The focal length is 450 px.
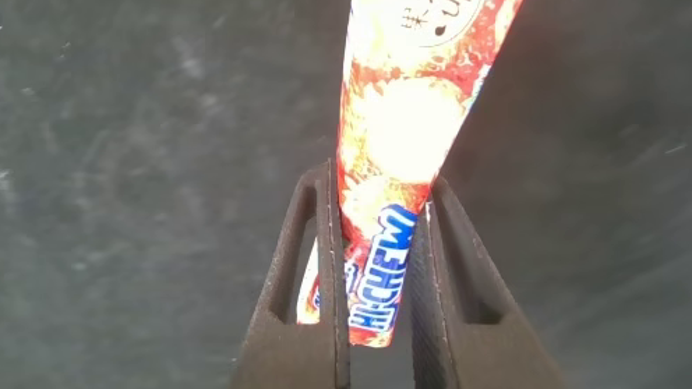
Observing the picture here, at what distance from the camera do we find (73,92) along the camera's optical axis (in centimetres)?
20.0

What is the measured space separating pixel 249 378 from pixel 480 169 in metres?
0.169

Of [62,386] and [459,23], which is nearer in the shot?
[459,23]

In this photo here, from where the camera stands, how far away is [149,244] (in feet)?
0.779

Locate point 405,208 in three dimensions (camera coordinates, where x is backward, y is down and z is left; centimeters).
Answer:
(-10.8, 0.3, -1.4)

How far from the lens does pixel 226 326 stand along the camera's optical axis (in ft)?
0.867

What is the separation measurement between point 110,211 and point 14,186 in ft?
0.158

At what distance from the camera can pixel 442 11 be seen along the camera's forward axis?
0.079 m

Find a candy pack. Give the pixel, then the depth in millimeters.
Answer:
(416, 112), 91 millimeters

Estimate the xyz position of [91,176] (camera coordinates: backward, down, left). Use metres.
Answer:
(-0.219, -0.009, 0.125)

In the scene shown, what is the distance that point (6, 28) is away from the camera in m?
0.188

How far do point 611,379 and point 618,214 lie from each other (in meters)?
0.123

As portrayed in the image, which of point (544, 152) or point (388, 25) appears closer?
point (388, 25)

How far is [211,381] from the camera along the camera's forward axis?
0.286 metres

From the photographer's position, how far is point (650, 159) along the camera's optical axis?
0.214 metres

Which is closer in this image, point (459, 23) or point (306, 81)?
point (459, 23)

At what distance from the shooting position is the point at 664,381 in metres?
0.283

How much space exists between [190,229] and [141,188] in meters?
0.031
